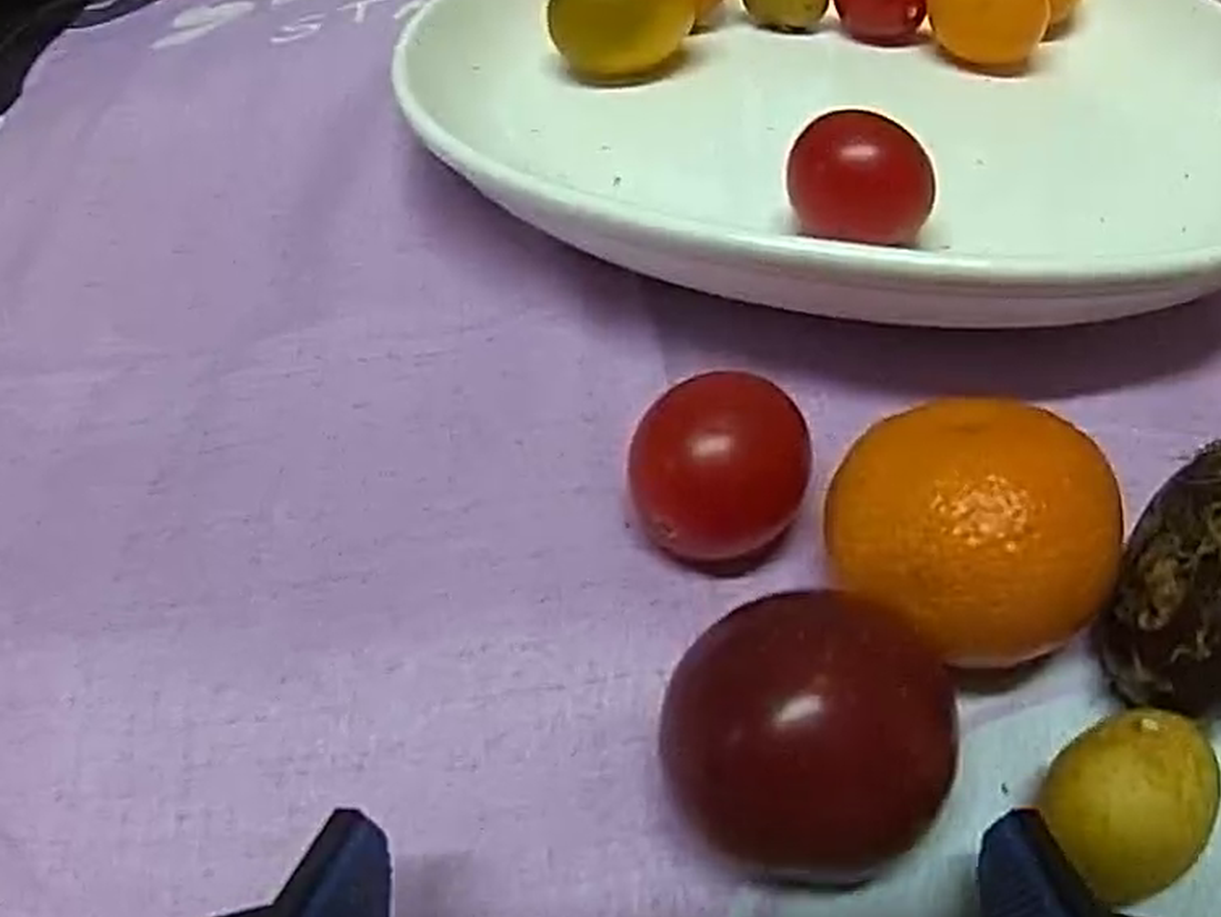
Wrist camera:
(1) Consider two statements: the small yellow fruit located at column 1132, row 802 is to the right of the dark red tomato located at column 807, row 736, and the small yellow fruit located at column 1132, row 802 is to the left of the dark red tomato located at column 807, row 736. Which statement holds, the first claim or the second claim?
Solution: the first claim
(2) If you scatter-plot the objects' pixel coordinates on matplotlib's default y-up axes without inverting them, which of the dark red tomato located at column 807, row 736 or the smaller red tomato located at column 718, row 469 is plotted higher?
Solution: the dark red tomato
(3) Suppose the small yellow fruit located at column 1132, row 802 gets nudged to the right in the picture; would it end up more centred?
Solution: no
